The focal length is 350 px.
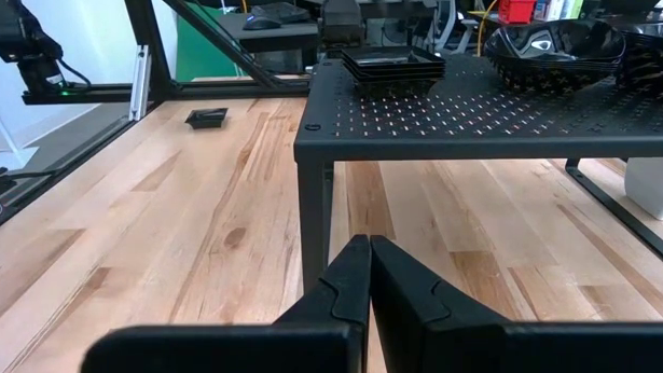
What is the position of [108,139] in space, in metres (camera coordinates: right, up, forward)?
(-0.338, 0.071, 0.533)

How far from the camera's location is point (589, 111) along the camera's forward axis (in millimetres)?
217

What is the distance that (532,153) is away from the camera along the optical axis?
0.19 m

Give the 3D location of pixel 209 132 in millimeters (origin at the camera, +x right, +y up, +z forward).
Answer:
(-192, 86, 554)

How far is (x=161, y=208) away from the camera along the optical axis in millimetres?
378

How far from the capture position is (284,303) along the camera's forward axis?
0.26 meters

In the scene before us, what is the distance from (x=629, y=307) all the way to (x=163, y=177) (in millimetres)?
477

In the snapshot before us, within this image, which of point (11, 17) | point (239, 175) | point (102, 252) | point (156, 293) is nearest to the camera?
point (156, 293)

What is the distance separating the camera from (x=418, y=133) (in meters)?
0.19

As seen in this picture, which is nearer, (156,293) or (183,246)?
(156,293)

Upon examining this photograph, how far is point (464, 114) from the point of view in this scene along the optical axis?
21.7 cm

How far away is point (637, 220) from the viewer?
337mm

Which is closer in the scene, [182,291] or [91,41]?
[182,291]

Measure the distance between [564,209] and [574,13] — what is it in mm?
2780

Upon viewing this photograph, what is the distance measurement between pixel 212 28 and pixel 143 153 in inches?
11.77

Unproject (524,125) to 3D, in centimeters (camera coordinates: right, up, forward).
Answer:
(11.3, 3.6, 20.2)

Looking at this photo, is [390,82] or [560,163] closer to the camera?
[390,82]

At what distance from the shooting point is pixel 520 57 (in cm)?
25.3

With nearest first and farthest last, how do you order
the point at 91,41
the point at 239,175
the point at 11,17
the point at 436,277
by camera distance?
the point at 436,277 → the point at 239,175 → the point at 11,17 → the point at 91,41

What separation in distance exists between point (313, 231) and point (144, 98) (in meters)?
0.56

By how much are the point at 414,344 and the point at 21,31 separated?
0.72m

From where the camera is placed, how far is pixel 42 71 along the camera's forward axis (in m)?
0.61

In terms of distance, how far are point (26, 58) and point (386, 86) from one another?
2.087 ft
